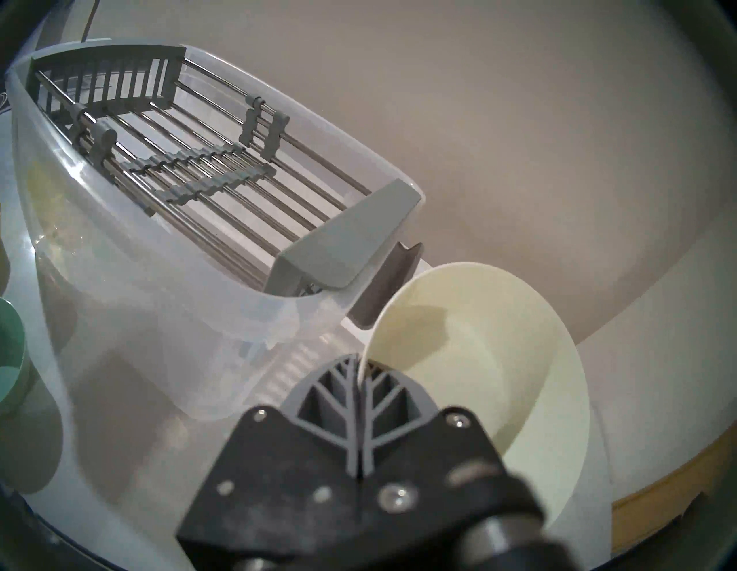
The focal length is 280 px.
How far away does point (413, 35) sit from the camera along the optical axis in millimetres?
719

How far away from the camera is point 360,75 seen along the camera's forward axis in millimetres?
831

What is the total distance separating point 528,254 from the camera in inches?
34.76

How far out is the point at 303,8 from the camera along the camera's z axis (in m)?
0.78

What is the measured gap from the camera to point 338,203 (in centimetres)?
31.8

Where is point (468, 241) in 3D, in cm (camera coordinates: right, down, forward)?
(35.7, -14.1, 94.5)

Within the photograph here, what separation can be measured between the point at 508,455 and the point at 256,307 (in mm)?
168

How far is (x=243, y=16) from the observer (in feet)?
2.80

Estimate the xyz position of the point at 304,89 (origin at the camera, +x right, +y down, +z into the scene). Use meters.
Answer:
(-0.210, -0.678, 0.918)

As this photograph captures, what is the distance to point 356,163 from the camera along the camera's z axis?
0.31 metres

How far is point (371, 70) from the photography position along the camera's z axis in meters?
0.81

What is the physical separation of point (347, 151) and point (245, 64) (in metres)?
1.04

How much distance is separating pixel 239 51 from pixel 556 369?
4.465 feet

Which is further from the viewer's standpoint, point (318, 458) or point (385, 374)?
point (385, 374)

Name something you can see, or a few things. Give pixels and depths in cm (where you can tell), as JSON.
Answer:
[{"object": "clear plastic tub", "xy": [159, 327]}, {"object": "slatted end basket", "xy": [108, 79]}, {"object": "dark grey latch", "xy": [382, 287]}, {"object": "cream bowl", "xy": [474, 358], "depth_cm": 18.4}, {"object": "drying rack", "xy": [343, 243]}]

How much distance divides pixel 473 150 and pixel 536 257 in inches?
15.73

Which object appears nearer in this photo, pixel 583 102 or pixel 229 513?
pixel 229 513

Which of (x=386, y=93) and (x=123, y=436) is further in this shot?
(x=386, y=93)
